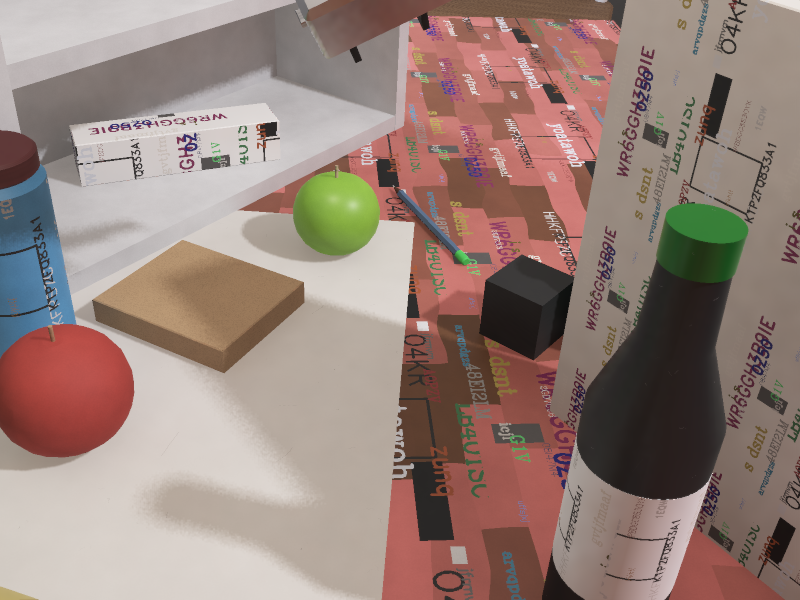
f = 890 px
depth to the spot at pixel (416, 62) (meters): 1.12
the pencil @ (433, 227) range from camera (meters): 0.77
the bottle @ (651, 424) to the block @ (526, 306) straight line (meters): 0.26
